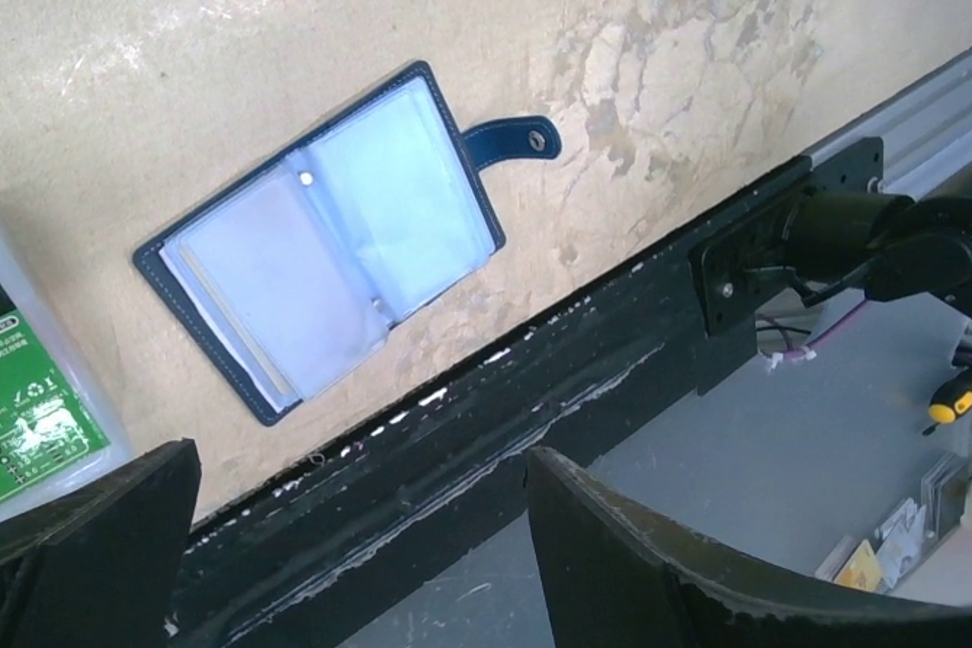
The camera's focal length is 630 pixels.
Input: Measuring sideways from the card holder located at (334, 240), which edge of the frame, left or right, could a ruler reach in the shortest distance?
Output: left
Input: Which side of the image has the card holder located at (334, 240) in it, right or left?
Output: left
